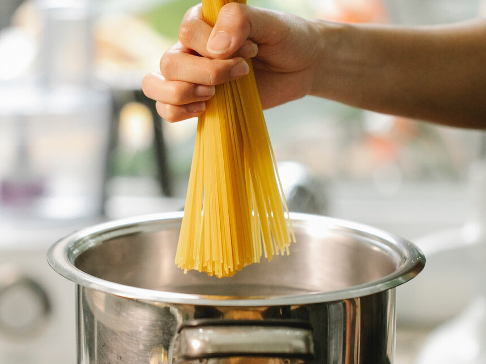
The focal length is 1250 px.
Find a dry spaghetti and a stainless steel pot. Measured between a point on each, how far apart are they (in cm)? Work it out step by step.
Dry spaghetti: at (234, 110), depth ≈ 76.7 cm
Stainless steel pot: at (233, 344), depth ≈ 64.7 cm
Difference across the image ≈ 12.7 cm
Depth difference = 76.7 - 64.7 = 12.0 cm
Straight-line distance = √(difference across the image² + depth difference²) = √(12.7² + 12.0²) = 17.5 cm
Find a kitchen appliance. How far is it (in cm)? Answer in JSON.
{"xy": [16, 191], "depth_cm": 142.9}
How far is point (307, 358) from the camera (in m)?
0.661
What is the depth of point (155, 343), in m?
0.661
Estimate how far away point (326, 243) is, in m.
0.797
